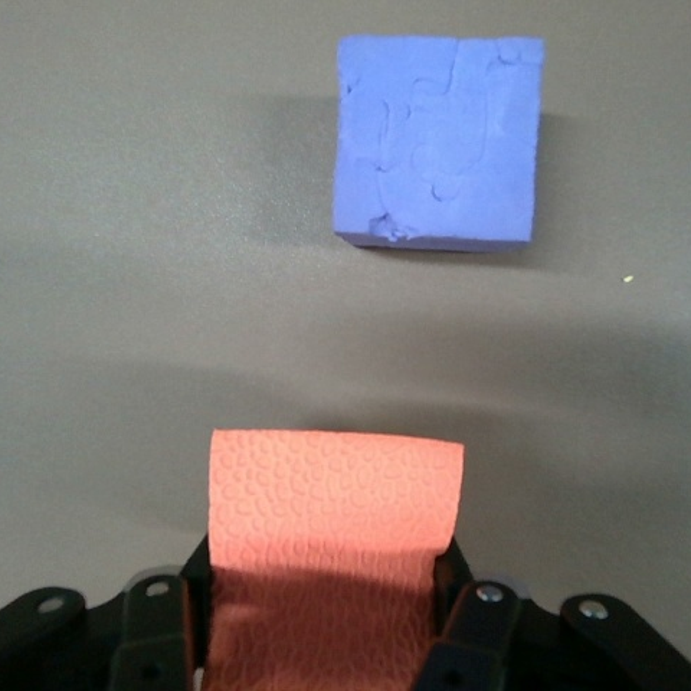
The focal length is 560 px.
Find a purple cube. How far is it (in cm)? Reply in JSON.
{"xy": [436, 141], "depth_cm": 16.7}
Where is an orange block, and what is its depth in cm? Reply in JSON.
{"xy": [333, 534], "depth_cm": 12.9}
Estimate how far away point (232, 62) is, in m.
0.226
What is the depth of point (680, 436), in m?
0.229
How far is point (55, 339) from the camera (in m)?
0.247
